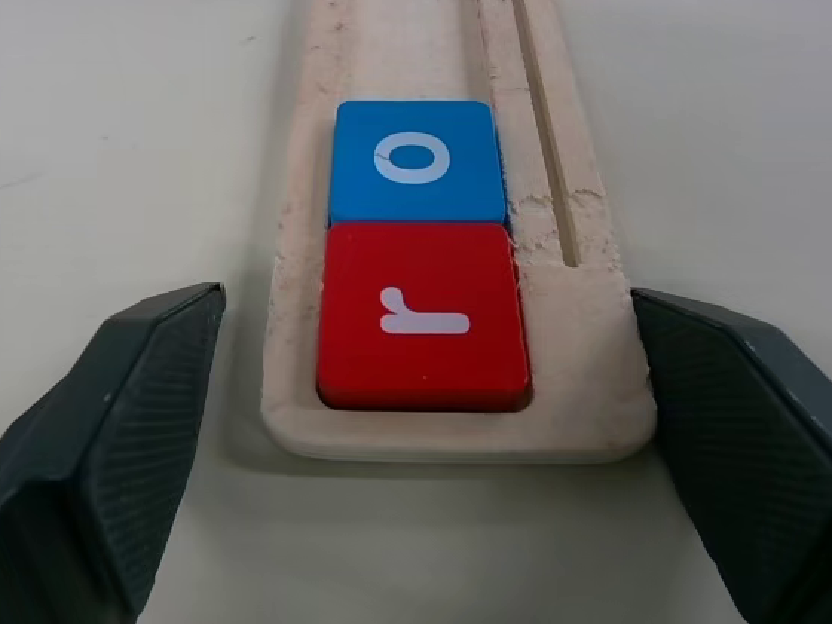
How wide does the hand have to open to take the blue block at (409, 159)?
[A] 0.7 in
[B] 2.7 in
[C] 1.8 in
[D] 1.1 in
[D] 1.1 in
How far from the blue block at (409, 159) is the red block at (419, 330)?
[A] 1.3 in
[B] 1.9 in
[A] 1.3 in
